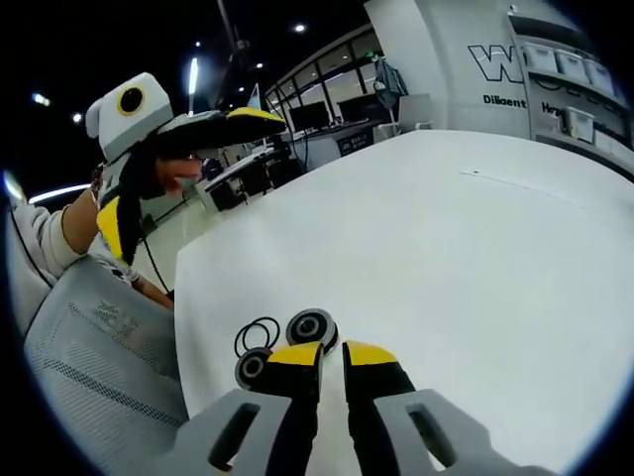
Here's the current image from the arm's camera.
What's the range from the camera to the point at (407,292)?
Approx. 18.2 centimetres
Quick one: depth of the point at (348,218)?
Approx. 32.9 centimetres
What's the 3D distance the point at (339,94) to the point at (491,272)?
Approx. 402.2 centimetres
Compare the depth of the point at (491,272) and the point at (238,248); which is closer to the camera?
The point at (491,272)
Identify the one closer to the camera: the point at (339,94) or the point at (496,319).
The point at (496,319)
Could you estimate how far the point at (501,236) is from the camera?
Approx. 18.8 centimetres
